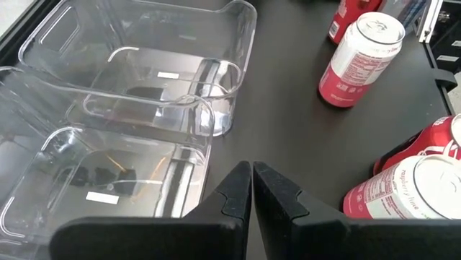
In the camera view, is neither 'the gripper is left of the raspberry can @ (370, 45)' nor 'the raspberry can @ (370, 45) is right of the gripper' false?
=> yes
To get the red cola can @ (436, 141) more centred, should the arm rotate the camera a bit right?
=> yes
